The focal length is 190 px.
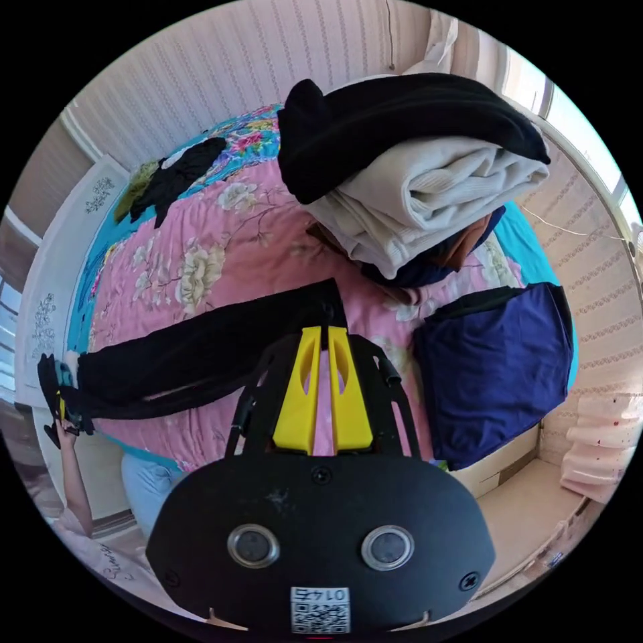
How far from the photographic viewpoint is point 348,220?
196mm

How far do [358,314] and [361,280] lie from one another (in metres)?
0.062

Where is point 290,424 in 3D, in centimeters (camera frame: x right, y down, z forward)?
(-1.1, 3.6, 6.4)

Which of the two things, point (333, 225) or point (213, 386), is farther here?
point (213, 386)

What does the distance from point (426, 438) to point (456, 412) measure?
2.66 inches

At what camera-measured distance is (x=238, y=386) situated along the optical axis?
299 millimetres

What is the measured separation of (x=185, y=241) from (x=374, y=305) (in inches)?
20.02

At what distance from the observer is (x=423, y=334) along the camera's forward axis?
0.255m

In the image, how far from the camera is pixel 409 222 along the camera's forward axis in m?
0.114

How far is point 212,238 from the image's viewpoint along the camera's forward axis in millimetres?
391

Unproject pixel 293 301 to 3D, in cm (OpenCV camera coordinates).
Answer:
(-4.4, -4.4, 31.0)

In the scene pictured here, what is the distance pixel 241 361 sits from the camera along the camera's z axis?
0.305 meters

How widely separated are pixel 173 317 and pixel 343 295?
0.398m

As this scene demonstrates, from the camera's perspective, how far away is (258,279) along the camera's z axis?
346mm

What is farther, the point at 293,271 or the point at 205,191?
the point at 205,191

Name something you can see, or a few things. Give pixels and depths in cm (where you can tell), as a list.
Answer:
- black long pants (201,358): 31.2 cm
- pink floral bedspread (201,261): 38.4 cm
- folded navy garment (499,368)

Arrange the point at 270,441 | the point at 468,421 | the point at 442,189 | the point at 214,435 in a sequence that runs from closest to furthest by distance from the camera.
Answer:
the point at 270,441 < the point at 442,189 < the point at 468,421 < the point at 214,435

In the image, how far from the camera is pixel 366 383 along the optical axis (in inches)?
3.15
